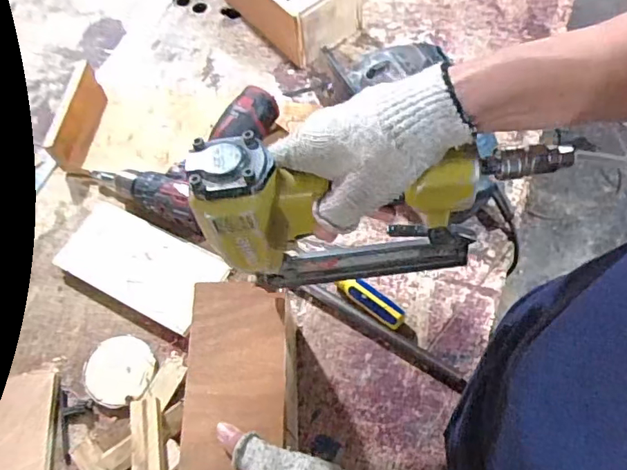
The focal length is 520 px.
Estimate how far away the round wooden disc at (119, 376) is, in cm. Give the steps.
Edge pixels: (119, 335), (119, 409)
True size ~ 8.5 cm
Apparent size = 409 - 335 = 74 px
Distance from the camera = focal length * true size / apparent size = 520 * 8.5 / 74 = 59.7 cm
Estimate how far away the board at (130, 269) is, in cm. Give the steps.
Edge pixels: (93, 207), (224, 280)
True size ~ 18.7 cm
Apparent size = sqrt((224 - 93)**2 + (280 - 207)**2) = 150 px
Distance from the camera = focal length * true size / apparent size = 520 * 18.7 / 150 = 64.8 cm
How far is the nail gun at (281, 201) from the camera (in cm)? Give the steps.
Edge pixels: (190, 150), (573, 162)
True size ~ 31.0 cm
Apparent size = sqrt((573 - 190)**2 + (162 - 150)**2) = 383 px
Distance from the camera = focal length * true size / apparent size = 520 * 31.0 / 383 = 42.1 cm
